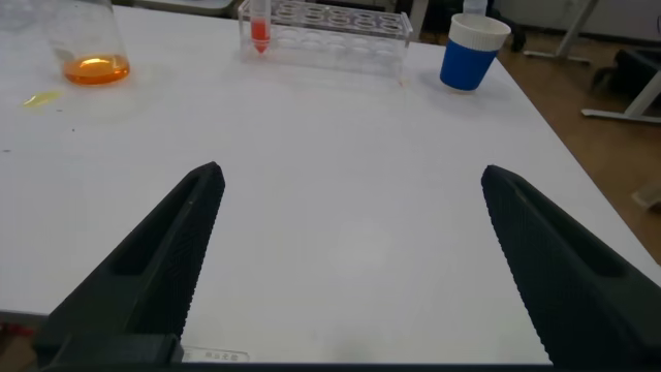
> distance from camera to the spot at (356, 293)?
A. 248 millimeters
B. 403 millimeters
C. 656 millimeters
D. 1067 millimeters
A.
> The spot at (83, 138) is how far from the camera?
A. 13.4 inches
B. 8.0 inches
A.
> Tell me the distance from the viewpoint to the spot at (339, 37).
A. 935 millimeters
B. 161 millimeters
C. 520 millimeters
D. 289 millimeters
C.
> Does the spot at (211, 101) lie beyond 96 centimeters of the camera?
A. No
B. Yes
A.
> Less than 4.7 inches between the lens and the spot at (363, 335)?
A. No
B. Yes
A.
